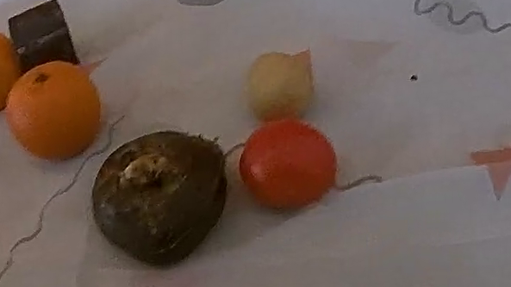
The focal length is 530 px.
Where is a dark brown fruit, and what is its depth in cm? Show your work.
Location: (160, 190)
Edges: (138, 257), (179, 132)
Span in the image = sqrt((179 - 138)^2 + (257 - 132)^2) = 132 px
Real span: about 4.3 cm
Depth = focal length * real span / span in the image = 530 * 4.3 / 132 = 17.3 cm
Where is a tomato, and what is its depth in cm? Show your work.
Location: (289, 159)
Edges: (254, 131), (320, 198)
Span in the image = sqrt((320 - 254)^2 + (198 - 131)^2) = 94 px
Real span: about 3.0 cm
Depth = focal length * real span / span in the image = 530 * 3.0 / 94 = 16.9 cm
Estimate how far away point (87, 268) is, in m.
0.168
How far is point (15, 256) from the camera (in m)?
0.174
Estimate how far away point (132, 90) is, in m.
0.225
